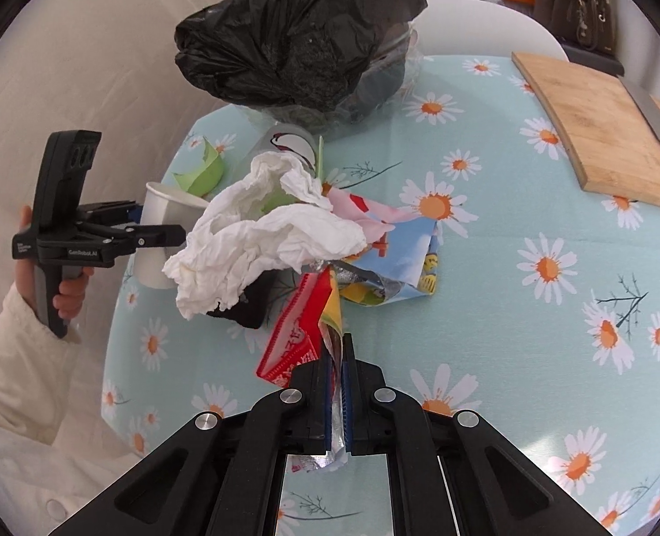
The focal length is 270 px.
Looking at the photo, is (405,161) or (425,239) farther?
(405,161)

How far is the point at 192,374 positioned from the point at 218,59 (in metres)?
0.286

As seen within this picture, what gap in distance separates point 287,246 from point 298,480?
0.175m

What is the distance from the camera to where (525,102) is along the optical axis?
0.207m

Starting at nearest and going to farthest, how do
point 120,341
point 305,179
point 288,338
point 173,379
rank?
1. point 288,338
2. point 305,179
3. point 173,379
4. point 120,341

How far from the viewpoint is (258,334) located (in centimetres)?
21.9

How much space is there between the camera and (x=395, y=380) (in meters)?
0.168

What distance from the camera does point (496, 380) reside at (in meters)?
0.142

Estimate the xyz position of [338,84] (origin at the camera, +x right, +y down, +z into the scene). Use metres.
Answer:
(0.007, -0.150, 0.184)

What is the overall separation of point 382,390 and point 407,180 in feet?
0.626

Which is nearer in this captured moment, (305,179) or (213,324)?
(305,179)

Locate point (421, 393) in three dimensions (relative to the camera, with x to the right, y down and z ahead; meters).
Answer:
(0.061, 0.083, 0.158)

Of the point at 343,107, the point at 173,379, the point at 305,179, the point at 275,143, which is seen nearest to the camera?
the point at 305,179

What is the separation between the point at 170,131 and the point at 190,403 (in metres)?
0.731

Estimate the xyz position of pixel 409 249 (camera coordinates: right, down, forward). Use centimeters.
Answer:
(5.3, -1.2, 17.7)

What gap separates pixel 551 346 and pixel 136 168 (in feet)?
2.682

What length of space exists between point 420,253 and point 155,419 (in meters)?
0.322

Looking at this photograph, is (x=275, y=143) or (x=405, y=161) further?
(x=405, y=161)

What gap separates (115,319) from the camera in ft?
1.057

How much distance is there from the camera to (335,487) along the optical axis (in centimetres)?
14.9

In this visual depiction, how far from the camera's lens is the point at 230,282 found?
164 millimetres

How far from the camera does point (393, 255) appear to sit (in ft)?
0.579

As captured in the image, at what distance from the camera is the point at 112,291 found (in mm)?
487
